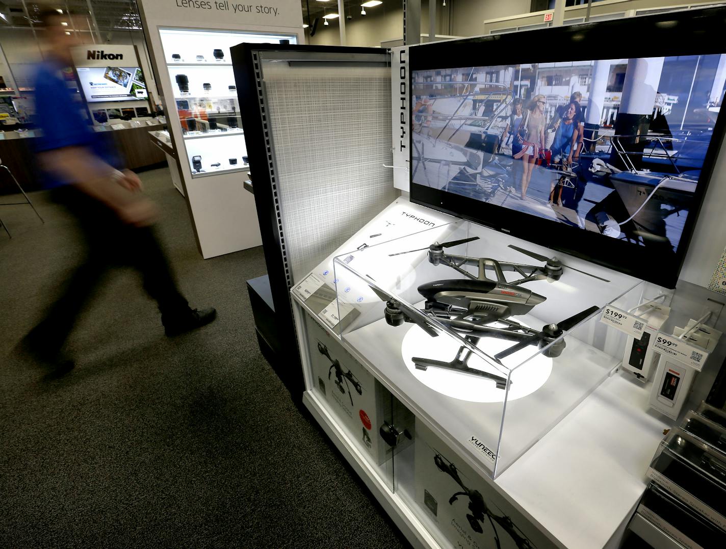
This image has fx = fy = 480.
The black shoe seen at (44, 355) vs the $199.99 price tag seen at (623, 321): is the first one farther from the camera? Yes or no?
yes

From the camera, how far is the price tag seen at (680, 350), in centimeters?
91.2

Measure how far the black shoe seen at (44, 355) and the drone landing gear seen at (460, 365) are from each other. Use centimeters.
223.8

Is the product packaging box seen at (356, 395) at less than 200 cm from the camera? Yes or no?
yes

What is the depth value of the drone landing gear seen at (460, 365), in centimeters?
102.7

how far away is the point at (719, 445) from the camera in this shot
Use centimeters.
82.7

